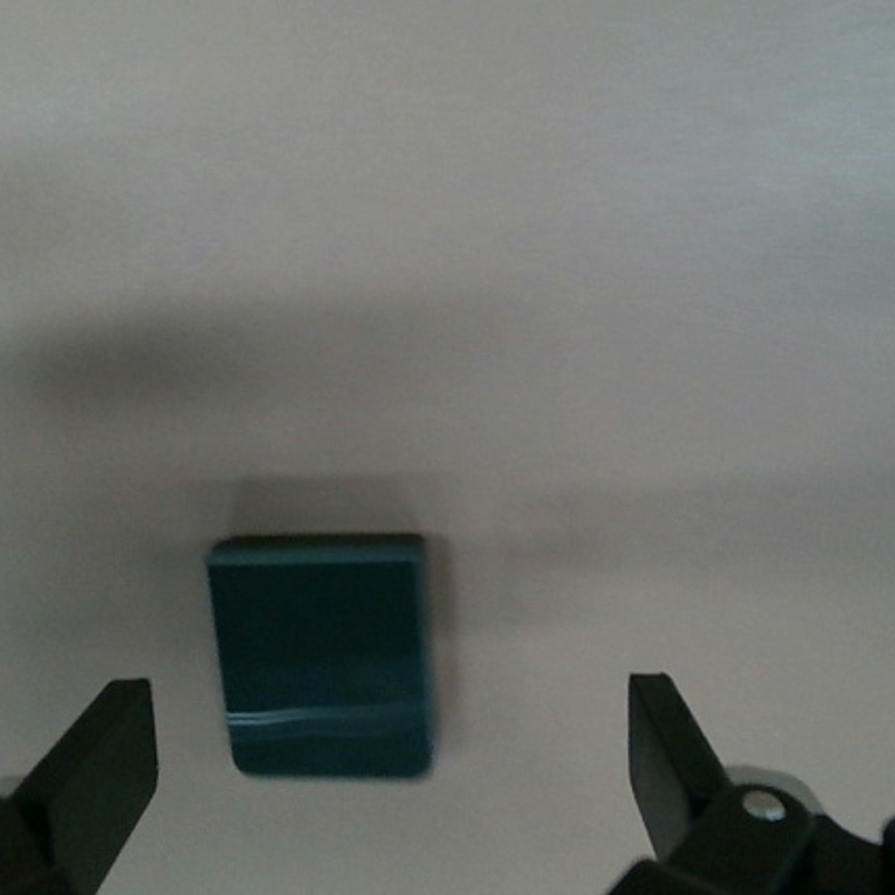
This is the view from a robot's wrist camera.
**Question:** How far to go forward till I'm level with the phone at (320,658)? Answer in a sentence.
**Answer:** Measured along the approach axis, the fingertips are short of the phone at (320,658) by 9.4 centimetres.

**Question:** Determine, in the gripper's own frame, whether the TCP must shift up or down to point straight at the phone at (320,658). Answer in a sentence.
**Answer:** To aim directly at the phone at (320,658), the end effector must shift, in its own frame, down.

